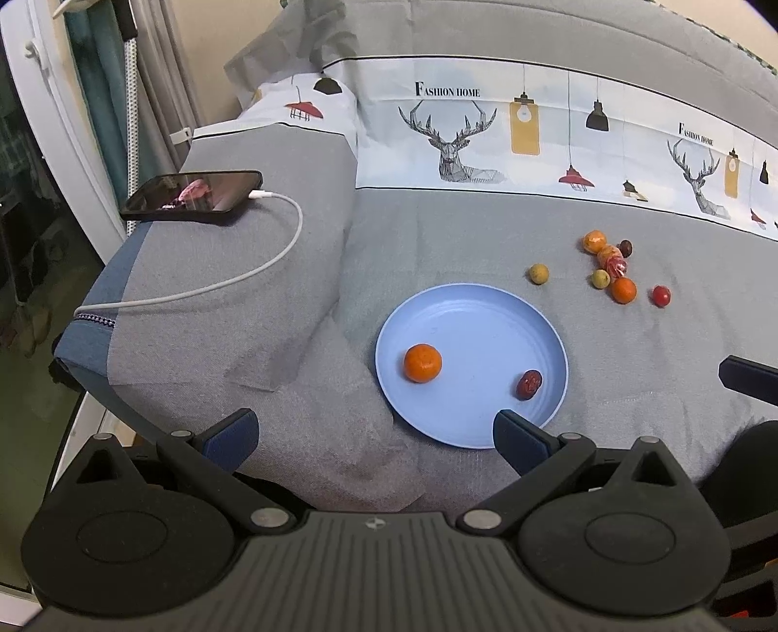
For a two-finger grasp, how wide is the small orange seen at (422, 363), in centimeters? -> 3.7 cm.
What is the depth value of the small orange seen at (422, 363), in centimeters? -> 34.2 cm.
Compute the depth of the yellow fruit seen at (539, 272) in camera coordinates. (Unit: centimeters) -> 43.3 cm.
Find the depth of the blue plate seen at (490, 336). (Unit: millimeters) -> 386 mm.
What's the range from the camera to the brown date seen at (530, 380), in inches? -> 13.0 in.
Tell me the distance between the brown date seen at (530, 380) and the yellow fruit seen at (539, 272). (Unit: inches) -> 6.7 in.
